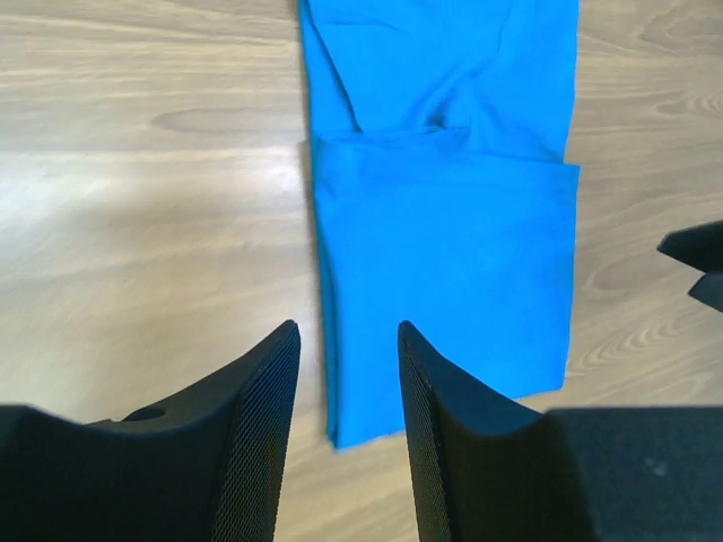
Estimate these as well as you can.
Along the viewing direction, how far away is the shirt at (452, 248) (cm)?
30.0
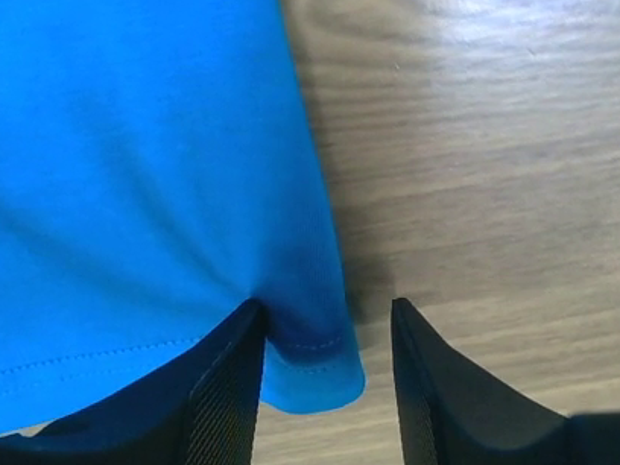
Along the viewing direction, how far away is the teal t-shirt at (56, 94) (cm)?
12.6
